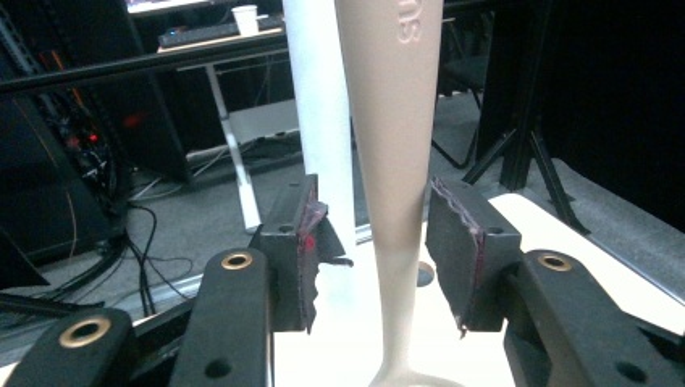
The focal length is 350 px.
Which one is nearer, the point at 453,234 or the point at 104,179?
the point at 453,234

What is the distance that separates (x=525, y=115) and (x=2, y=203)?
1.924 meters

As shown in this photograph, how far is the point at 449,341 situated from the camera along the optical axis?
398 mm

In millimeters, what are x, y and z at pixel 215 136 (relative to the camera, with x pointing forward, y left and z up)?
(1942, 704, 321)

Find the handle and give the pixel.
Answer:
(395, 121)

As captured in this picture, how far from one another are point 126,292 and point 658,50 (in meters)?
1.899

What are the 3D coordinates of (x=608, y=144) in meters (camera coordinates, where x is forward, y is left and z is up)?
(1.292, -0.987, 0.185)

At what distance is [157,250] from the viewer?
4.596 feet

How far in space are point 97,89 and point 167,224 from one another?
0.704 m

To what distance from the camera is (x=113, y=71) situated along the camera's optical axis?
2.708 feet

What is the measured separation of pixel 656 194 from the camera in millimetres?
1197

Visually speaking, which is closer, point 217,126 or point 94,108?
point 94,108

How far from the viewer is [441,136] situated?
2091mm

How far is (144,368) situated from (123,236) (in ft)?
5.328

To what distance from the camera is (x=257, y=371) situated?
0.047 metres

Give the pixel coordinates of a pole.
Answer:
(323, 104)

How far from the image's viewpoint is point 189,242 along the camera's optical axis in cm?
142.8

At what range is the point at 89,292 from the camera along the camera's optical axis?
1245 millimetres

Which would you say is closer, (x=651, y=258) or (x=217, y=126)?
(x=651, y=258)
